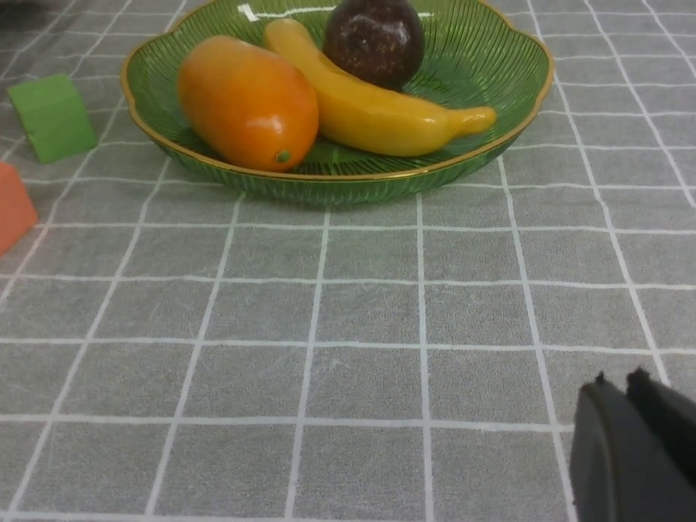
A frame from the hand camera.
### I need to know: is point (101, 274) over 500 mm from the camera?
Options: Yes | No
No

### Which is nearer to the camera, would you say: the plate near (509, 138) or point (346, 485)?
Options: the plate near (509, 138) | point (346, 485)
point (346, 485)

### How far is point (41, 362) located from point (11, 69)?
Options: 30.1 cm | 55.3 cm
30.1 cm

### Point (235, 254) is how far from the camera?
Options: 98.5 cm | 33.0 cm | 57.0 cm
33.0 cm

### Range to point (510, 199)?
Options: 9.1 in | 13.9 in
13.9 in

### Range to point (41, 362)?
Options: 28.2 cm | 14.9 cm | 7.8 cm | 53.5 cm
28.2 cm

